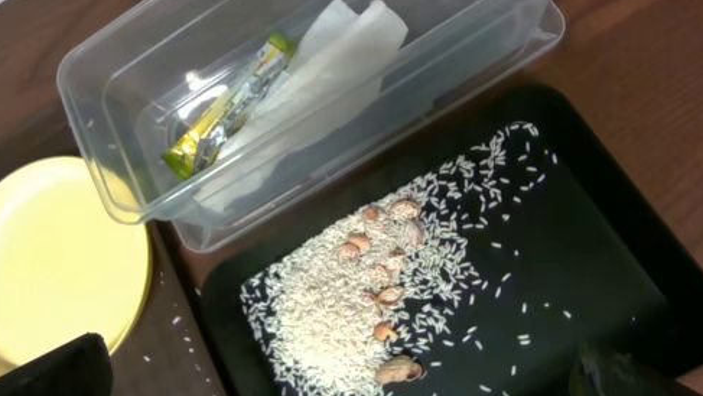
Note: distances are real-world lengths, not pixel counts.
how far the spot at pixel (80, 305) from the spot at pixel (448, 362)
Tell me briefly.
I get 28 centimetres.
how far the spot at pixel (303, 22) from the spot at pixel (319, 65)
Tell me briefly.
I get 5 centimetres.
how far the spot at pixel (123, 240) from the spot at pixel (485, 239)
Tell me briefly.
I get 27 centimetres.
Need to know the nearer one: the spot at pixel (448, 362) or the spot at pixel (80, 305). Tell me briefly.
It looks like the spot at pixel (448, 362) is nearer.
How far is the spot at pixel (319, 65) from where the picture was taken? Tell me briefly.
Maybe 35 centimetres.
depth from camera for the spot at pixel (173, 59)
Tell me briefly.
The camera is 34 centimetres from the spot at pixel (173, 59).
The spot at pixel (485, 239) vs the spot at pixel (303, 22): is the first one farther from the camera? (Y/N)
N
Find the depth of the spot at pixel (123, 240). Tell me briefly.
Roughly 36 centimetres.
